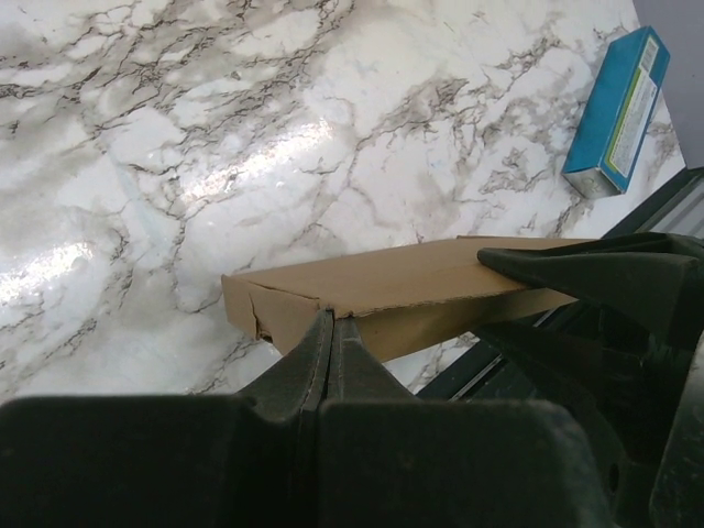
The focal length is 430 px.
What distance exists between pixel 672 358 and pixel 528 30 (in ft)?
1.27

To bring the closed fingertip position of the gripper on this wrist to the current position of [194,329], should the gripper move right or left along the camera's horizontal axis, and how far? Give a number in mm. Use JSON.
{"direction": "left", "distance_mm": 97}

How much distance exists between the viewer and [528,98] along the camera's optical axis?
419 mm

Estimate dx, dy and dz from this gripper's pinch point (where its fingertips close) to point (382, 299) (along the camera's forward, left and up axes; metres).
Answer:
(0.008, -0.016, 0.008)

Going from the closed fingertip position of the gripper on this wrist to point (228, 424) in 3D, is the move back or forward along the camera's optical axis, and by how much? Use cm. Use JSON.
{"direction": "back", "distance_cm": 11.2}

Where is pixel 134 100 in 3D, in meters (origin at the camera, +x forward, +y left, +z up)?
(0.264, 0.136, 0.104)

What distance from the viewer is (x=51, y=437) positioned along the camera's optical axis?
0.105ft

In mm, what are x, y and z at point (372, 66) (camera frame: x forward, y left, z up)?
(341, -14, 161)

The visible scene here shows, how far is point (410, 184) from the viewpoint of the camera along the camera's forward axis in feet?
1.16

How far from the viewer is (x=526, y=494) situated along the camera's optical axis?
0.097ft

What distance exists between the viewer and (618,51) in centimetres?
46.2

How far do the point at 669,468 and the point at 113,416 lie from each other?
13.0cm

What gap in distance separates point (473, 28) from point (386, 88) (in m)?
0.12

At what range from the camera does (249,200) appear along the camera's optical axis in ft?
0.97

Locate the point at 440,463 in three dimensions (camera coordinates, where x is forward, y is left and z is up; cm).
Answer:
(3.1, -0.6, -1.4)

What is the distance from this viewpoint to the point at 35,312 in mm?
239

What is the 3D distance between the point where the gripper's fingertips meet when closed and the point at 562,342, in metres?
0.10

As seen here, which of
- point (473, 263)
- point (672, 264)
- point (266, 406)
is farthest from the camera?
point (473, 263)

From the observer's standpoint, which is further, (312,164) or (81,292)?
(312,164)

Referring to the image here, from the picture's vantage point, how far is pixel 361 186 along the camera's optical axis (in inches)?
13.12

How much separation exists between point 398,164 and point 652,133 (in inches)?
14.56

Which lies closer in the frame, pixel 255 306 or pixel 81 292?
pixel 255 306

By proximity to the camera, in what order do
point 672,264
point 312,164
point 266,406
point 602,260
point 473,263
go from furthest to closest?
point 312,164, point 473,263, point 602,260, point 672,264, point 266,406

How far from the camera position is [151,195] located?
267mm

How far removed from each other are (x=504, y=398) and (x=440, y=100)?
0.27m

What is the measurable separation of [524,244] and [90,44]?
0.934ft

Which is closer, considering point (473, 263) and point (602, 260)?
point (602, 260)
